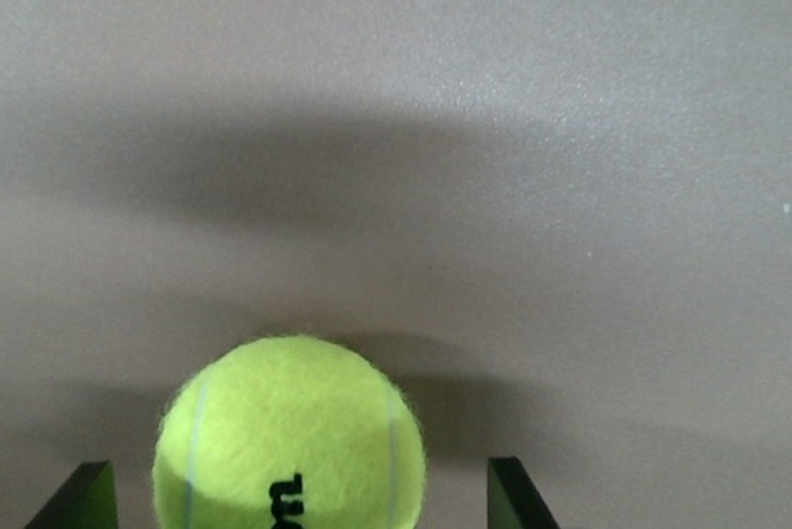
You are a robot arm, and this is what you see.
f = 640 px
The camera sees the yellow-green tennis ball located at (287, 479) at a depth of thirteen centimetres.
